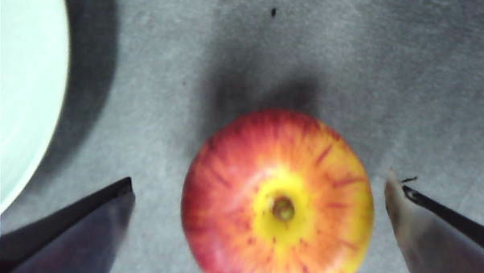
- How far is the apple from the end effector fingertips? Measure in cm.
= 1.5
- What movement along the gripper's own three axes takes its tips to the plate at pixel (34, 52)? Measure in cm. Positive means right and down and forward.
= [-11.0, -3.8, +6.0]
